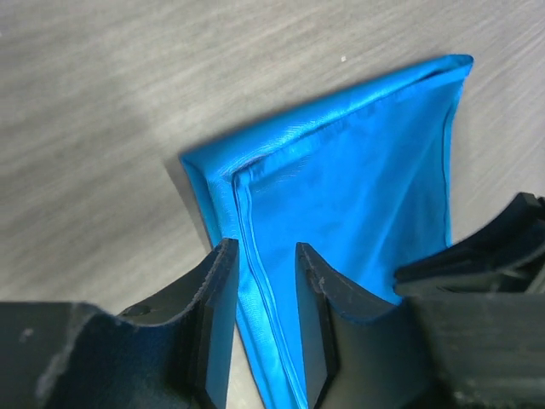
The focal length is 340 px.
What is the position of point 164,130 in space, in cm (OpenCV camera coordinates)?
(-5.1, -3.6, 15.7)

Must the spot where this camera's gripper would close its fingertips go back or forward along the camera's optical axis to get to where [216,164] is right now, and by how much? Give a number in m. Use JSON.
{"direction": "forward", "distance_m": 0.020}

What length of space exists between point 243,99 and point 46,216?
4.22 inches

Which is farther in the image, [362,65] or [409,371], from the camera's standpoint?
[362,65]

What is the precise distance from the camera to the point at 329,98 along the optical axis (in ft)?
0.686

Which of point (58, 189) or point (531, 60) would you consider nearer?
point (58, 189)

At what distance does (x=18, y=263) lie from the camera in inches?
5.31

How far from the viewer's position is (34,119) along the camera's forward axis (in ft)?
0.419

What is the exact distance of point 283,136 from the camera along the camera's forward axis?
0.189m

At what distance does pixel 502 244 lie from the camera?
0.246 metres

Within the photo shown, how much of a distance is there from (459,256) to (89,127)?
26.9 cm

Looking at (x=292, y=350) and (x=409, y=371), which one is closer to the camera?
(x=409, y=371)

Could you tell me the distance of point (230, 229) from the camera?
0.184m

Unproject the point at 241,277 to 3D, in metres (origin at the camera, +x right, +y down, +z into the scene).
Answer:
(-0.019, 0.041, 0.196)

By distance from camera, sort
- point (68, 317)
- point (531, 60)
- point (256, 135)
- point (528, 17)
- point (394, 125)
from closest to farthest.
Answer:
point (68, 317)
point (256, 135)
point (394, 125)
point (528, 17)
point (531, 60)

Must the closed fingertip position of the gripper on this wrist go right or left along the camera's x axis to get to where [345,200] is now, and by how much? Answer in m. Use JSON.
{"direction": "right", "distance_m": 0.055}

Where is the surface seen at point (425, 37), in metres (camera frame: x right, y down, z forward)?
(0.117, -0.130, 0.255)

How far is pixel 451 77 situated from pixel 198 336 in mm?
289

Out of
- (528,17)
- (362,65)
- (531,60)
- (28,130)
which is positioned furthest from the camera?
(531,60)

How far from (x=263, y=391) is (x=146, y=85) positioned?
20.6 centimetres

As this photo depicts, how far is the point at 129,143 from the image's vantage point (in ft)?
0.491

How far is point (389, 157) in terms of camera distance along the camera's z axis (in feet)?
0.849

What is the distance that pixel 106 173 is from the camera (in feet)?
0.482

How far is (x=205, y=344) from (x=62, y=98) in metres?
0.116

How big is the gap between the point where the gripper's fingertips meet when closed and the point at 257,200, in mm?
50

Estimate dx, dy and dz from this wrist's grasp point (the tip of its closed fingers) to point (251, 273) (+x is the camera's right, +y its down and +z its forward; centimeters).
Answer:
(-1.0, 2.2, 5.1)

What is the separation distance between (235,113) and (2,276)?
0.125 m
